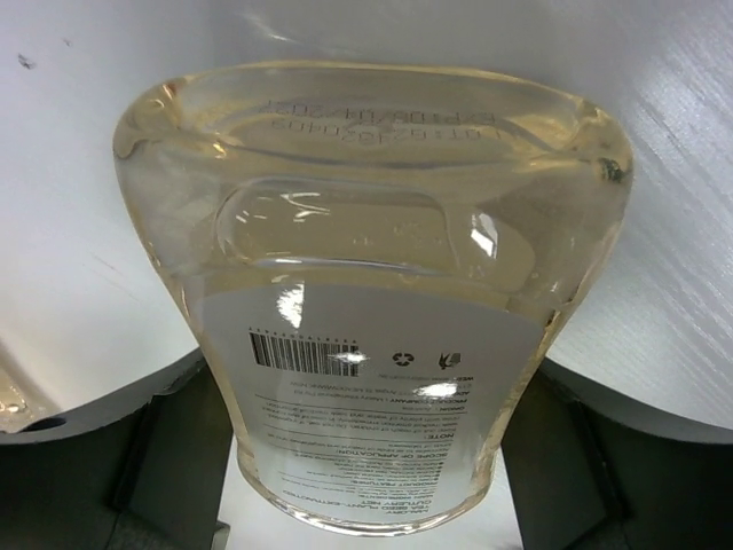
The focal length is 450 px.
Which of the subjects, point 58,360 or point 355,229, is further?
point 58,360

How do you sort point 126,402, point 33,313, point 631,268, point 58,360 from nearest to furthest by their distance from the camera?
point 126,402
point 631,268
point 33,313
point 58,360

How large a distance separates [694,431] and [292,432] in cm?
7.2

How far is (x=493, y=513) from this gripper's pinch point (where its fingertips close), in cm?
18.1

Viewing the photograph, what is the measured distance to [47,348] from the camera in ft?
0.778

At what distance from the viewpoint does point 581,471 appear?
7.5 cm

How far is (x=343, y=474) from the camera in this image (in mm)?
103

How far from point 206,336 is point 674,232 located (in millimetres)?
110

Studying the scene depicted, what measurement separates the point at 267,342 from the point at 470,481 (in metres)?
0.064

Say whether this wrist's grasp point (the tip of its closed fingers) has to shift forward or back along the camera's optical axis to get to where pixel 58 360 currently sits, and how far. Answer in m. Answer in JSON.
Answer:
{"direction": "forward", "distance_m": 0.094}

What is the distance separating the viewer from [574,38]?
0.084 metres

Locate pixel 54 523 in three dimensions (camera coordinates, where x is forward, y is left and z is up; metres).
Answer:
(0.060, 0.043, -0.033)

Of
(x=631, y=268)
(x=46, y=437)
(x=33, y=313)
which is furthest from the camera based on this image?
(x=33, y=313)

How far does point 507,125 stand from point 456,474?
0.080 m

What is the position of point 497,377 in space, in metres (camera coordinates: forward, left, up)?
(0.087, -0.025, -0.019)

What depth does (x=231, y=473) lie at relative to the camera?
318 mm

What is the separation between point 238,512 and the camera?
0.397m

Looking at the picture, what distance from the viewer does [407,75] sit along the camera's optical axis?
9.2 cm

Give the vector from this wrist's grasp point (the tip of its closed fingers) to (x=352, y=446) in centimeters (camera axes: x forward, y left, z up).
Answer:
(-5.3, 0.2, -1.6)

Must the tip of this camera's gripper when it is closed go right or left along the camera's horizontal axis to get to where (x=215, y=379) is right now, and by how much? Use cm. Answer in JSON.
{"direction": "left", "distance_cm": 3.3}

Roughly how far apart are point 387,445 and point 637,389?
0.347 feet

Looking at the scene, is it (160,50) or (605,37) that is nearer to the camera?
(605,37)

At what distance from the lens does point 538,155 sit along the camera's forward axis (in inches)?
3.58

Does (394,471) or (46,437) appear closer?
(46,437)

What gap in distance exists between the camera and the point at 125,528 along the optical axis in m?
0.073

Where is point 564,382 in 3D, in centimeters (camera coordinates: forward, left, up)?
(9.5, -4.1, -2.2)

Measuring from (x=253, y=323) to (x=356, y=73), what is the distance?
0.184ft
